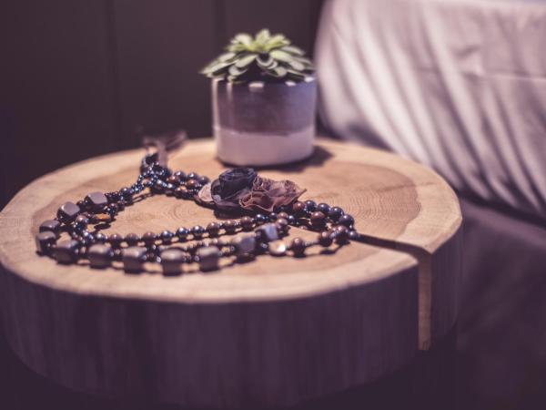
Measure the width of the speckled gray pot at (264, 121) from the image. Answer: 9.7cm wide.
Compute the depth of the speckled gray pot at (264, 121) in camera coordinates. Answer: About 92.5cm from the camera.
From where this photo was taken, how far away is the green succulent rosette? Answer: The green succulent rosette sits about 92.4cm away.
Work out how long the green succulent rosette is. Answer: close to 10.4cm
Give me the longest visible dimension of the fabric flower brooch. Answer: 8.8cm or so.
